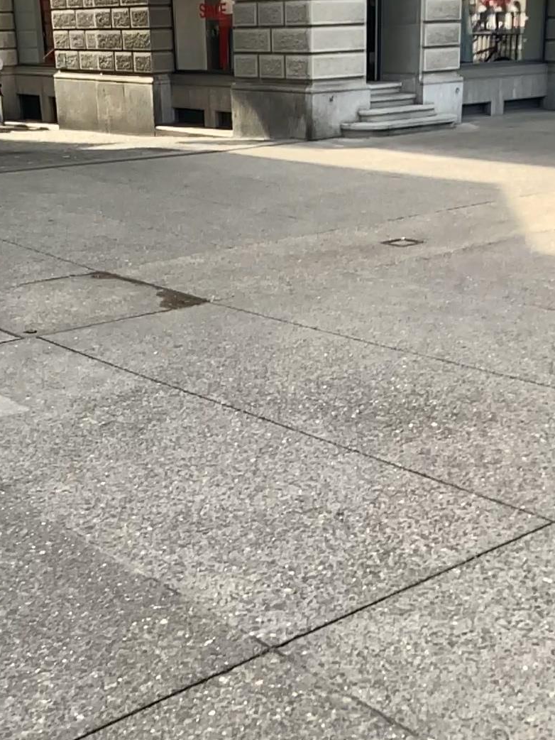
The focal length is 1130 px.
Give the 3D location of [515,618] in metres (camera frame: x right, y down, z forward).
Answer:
(0.60, 0.62, 2.80)

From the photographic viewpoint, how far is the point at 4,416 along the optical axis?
4.53 metres

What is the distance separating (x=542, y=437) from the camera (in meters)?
4.01

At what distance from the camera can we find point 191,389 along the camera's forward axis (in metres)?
4.75

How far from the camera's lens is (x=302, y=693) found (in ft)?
8.33

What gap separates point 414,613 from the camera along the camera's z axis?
2.86 m

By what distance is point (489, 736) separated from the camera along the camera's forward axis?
2.35 metres

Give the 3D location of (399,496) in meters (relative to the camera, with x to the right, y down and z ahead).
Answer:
(0.39, 0.40, 3.58)

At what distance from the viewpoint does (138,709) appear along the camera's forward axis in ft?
8.22

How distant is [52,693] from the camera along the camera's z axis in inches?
102

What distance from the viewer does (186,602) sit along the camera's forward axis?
2980 mm
